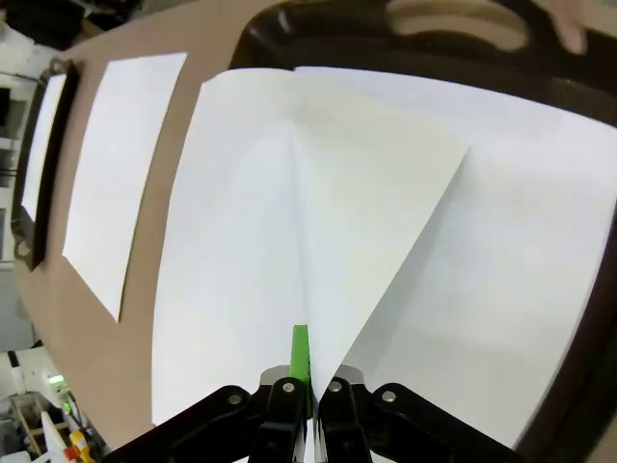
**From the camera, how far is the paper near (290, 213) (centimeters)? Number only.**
20.2

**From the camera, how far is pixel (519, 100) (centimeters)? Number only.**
14.3

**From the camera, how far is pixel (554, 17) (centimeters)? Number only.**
11.6

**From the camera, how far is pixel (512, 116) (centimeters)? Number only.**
14.6

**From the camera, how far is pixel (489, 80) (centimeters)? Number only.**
15.1

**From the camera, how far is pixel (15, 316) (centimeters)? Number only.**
339.4

